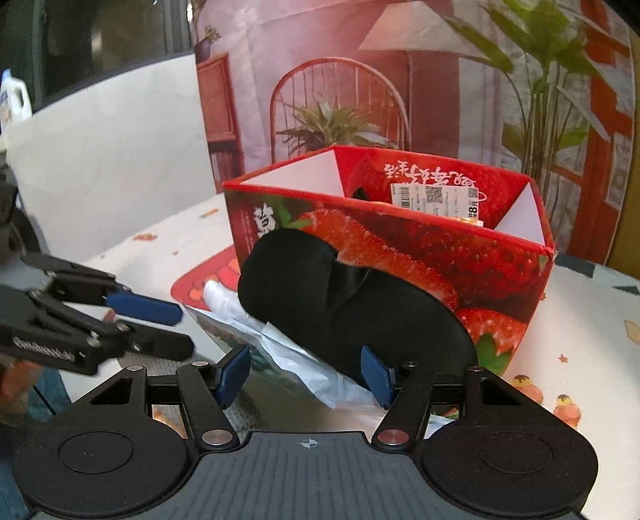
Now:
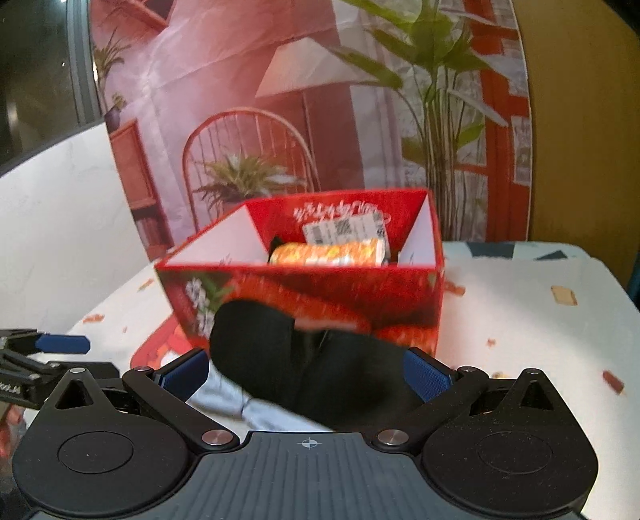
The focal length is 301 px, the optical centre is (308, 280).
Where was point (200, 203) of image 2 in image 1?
[282, 146]
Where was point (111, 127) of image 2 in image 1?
[199, 57]
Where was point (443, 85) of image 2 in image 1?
[554, 80]
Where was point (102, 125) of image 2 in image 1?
[191, 55]
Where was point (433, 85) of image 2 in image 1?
[543, 78]
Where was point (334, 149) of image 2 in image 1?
[433, 119]
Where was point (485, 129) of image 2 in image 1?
[588, 138]
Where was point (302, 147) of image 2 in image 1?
[400, 108]
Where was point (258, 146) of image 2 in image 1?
[354, 99]
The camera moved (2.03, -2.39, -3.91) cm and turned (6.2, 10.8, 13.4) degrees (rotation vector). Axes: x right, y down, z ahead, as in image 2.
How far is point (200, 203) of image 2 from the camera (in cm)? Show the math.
Match in image 1: (282, 146)
Lens distortion: too large to triangulate
Depth: about 85.6 cm
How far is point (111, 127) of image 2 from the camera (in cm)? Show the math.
Match in image 1: (199, 57)
Lens distortion: too large to triangulate
Depth: about 80.1 cm
